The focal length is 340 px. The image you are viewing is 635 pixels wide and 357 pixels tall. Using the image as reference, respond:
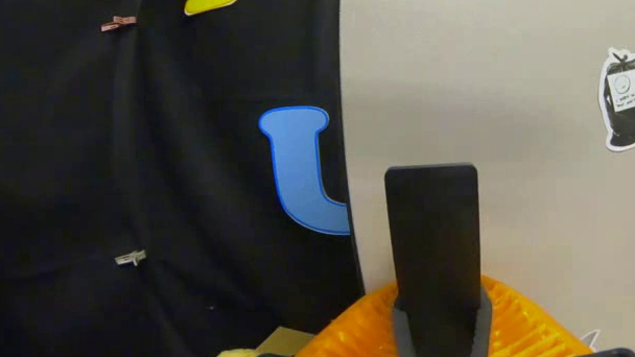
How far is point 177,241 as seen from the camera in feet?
2.59

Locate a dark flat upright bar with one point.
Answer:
[432, 245]

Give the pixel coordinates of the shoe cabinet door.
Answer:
[522,57]

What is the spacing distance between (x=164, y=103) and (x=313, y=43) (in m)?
0.39

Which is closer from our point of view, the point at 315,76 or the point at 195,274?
the point at 315,76

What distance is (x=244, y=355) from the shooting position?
1.661ft

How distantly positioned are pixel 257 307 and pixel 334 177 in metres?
0.43

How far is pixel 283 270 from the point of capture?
0.74 metres

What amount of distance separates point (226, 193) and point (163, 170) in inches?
7.28

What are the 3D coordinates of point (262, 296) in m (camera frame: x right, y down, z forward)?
(-0.151, 0.317, 0.770)

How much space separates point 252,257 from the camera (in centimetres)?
75.0

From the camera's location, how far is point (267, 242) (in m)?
0.73

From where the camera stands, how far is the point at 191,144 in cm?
74.0

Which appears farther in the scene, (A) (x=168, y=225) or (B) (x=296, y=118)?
(A) (x=168, y=225)

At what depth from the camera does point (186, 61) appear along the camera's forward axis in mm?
716

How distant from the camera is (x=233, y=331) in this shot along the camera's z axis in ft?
2.58

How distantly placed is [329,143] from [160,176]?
1.443 ft

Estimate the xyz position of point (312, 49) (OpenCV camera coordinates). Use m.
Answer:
(-0.022, -0.278, 0.621)
